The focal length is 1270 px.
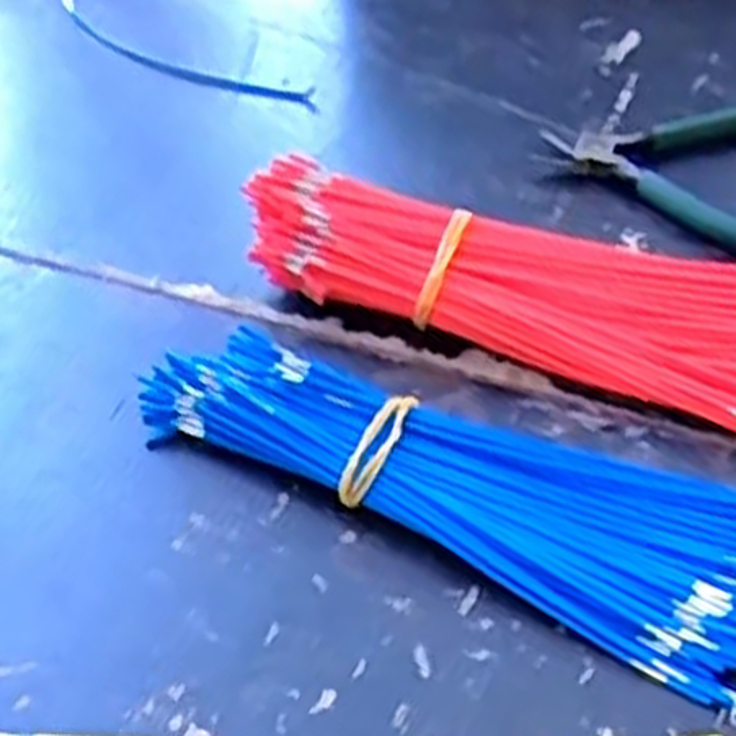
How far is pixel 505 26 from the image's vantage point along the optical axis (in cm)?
73.2

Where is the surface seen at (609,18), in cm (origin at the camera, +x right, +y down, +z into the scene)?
(13.6, -19.6, 73.8)

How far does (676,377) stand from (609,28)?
31.7 cm

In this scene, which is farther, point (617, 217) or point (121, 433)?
point (617, 217)

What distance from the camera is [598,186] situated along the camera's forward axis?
0.595 m

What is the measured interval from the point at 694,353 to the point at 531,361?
0.199ft

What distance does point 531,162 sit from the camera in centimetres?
62.0

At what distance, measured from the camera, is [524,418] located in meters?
0.479

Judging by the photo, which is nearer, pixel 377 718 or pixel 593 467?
pixel 377 718

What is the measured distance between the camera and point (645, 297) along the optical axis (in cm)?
49.4

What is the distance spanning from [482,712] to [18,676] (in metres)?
0.149

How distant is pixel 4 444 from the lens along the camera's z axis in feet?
1.585

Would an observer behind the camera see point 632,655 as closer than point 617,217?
Yes

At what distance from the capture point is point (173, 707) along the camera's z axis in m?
0.389

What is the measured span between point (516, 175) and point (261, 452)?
225 mm

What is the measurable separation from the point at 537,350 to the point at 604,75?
9.88 inches

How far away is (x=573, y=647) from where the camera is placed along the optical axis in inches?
15.84

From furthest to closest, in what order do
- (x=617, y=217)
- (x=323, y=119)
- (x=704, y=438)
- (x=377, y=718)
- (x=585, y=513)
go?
(x=323, y=119) → (x=617, y=217) → (x=704, y=438) → (x=585, y=513) → (x=377, y=718)

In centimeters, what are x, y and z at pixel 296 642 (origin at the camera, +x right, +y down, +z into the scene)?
(-2.3, 8.9, 40.6)

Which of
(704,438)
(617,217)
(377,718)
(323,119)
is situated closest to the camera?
(377,718)

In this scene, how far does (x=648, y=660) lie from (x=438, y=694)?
6.6cm

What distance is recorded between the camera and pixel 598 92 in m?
0.670

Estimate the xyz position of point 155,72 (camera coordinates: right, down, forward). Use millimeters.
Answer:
(-118, -163, 716)
